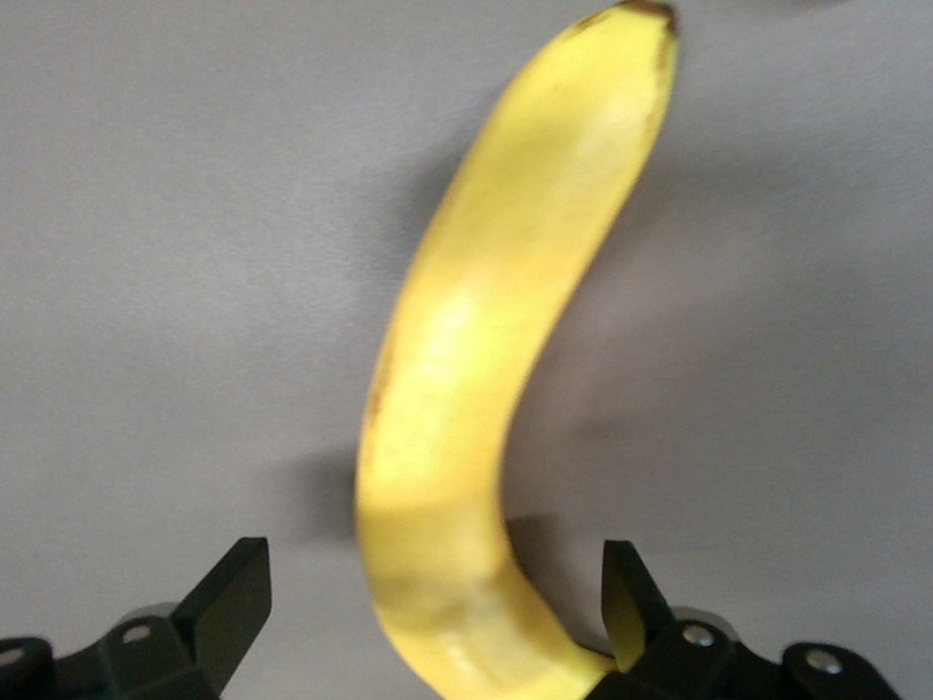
The separation between the fingertips and the banana @ (x=543, y=183) measures 11.2 cm.
